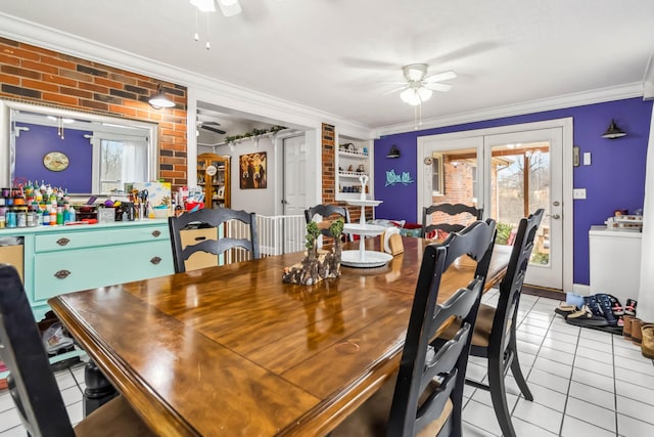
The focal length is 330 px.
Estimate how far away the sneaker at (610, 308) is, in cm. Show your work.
Edges: (604, 293), (617, 327)
True size across the line of sight: about 33.8 cm
Apparent size = sqrt((617 - 604)^2 + (327 - 293)^2) = 36 px
Depth = focal length * true size / apparent size = 330 * 33.8 / 36 = 309.8 cm
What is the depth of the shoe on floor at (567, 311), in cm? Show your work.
Edges: (558, 304), (579, 311)
True size across the line of sight: about 20.9 cm
Apparent size = sqrt((579 - 558)^2 + (311 - 304)^2) = 22 px
Depth = focal length * true size / apparent size = 330 * 20.9 / 22 = 313.5 cm
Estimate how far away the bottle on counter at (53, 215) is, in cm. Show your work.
Edges: (53, 204), (53, 225)
True size across the line of sight: about 14.7 cm
Apparent size = 225 - 204 = 21 px
Depth = focal length * true size / apparent size = 330 * 14.7 / 21 = 231.0 cm
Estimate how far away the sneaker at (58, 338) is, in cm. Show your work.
Edges: (51, 325), (69, 350)
True size across the line of sight: about 21.7 cm
Apparent size = sqrt((69 - 51)^2 + (350 - 325)^2) = 31 px
Depth = focal length * true size / apparent size = 330 * 21.7 / 31 = 231.0 cm
